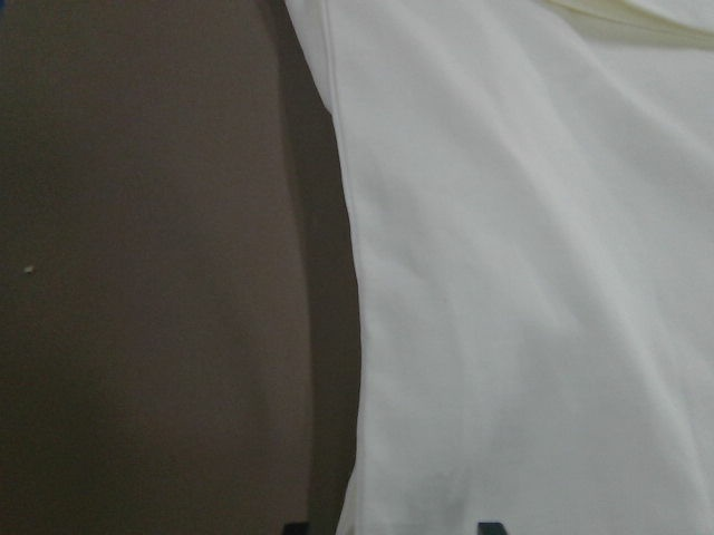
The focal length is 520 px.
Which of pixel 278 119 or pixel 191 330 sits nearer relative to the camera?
pixel 191 330

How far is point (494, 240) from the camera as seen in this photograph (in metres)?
0.20

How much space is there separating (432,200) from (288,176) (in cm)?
5.6

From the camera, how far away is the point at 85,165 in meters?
0.19

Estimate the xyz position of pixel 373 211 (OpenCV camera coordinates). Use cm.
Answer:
(0.6, -2.3, 19.8)

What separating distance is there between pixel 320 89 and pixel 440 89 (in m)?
0.05

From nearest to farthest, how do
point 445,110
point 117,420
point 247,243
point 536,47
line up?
1. point 117,420
2. point 247,243
3. point 445,110
4. point 536,47

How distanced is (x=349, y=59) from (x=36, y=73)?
11.8cm

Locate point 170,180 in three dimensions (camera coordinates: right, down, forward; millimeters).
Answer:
(-69, -33, 191)

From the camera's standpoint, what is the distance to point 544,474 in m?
0.19

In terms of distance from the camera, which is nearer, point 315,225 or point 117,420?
point 117,420

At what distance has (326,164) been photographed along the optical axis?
20.3cm

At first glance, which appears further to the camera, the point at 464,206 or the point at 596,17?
the point at 596,17

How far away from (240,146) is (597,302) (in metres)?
0.15

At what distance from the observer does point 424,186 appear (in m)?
0.20

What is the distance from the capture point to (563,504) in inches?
7.36

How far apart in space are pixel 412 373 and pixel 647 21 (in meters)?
0.21

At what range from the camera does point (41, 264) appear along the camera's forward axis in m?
0.18

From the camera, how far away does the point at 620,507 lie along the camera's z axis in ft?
0.62

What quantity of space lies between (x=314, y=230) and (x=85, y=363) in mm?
90

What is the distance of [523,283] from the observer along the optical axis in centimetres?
19.9

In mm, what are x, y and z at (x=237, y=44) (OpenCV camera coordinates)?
(-48, -91, 208)

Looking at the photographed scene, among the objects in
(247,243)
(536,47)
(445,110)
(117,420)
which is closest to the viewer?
(117,420)
